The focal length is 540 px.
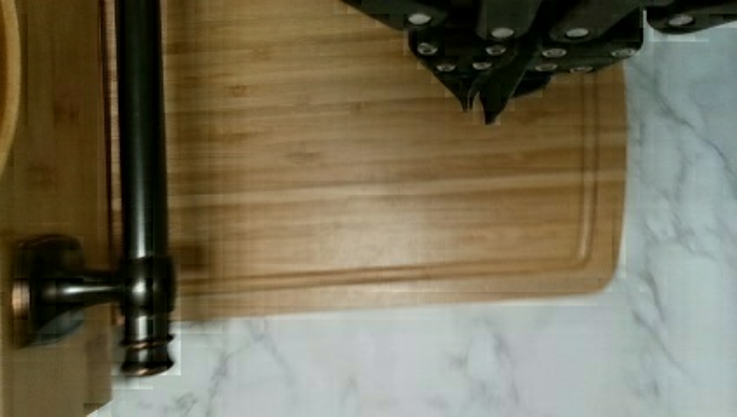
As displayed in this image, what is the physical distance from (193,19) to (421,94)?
151 mm

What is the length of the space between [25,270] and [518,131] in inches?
10.63

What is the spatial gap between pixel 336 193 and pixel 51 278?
156 millimetres

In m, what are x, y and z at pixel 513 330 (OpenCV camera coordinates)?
(0.085, 0.080, 0.335)

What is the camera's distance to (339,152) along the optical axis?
333 mm

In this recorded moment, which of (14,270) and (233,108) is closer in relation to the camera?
(14,270)

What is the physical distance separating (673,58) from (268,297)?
28.9cm

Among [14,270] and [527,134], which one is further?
[527,134]

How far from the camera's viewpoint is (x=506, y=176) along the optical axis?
32.5cm

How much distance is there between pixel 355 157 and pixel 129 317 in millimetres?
153

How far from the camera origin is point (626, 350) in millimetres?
330

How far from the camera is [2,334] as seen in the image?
0.774 ft

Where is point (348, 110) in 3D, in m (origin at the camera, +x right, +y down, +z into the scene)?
(-0.017, -0.057, 0.333)

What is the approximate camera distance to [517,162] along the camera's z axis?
325mm

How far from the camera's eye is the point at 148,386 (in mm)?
350

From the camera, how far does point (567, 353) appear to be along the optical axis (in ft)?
1.090

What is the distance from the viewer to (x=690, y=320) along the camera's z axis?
1.073 feet

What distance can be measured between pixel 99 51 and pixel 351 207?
7.20 inches

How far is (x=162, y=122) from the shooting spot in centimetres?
27.3

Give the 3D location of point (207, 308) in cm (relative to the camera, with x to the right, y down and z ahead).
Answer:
(-10.5, 6.6, 33.5)
